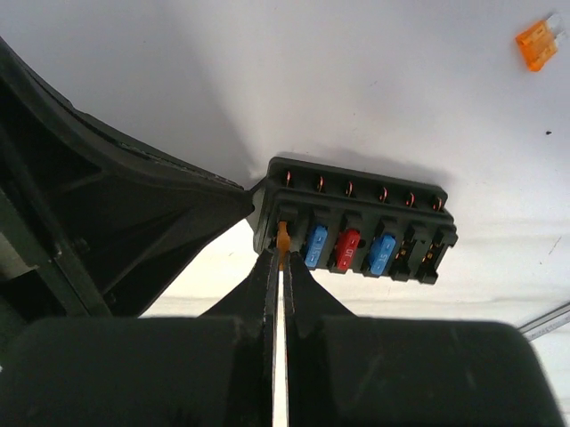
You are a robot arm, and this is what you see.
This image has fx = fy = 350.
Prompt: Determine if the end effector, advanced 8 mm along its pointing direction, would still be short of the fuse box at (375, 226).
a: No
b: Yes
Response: b: Yes

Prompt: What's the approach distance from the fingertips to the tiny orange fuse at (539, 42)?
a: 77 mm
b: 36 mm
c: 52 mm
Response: a: 77 mm

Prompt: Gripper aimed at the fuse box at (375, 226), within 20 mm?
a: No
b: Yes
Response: a: No

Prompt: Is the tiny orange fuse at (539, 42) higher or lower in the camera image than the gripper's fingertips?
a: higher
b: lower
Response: a: higher

